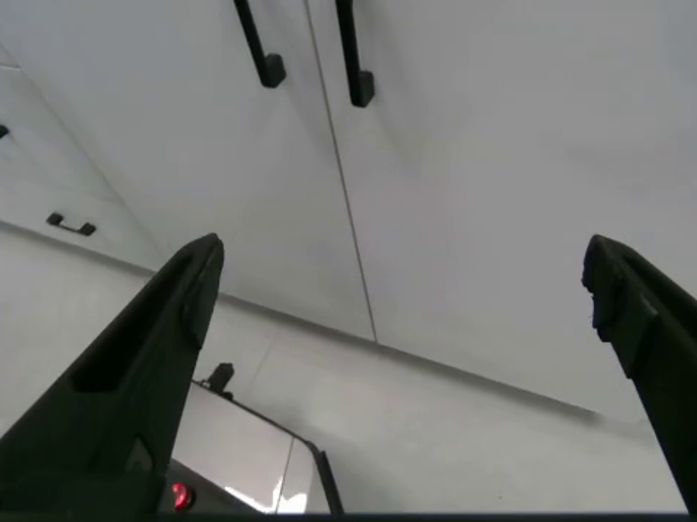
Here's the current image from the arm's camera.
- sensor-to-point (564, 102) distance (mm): 294
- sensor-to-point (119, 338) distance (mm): 88
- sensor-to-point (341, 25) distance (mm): 297
